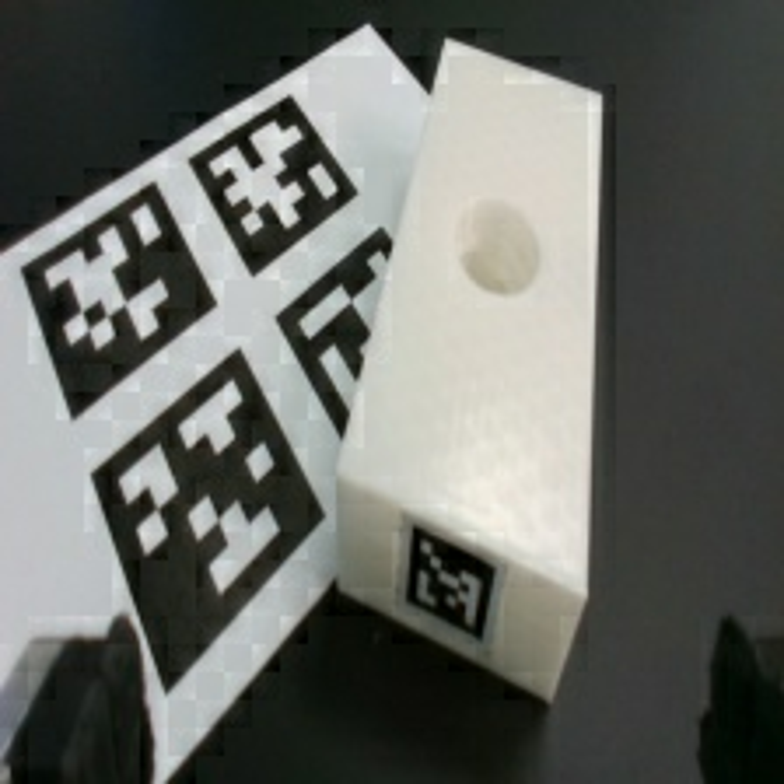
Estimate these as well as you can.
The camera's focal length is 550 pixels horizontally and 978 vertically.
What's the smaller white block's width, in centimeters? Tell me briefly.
The smaller white block: about 6.0 cm.
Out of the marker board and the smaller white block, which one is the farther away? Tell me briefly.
Looks like the marker board.
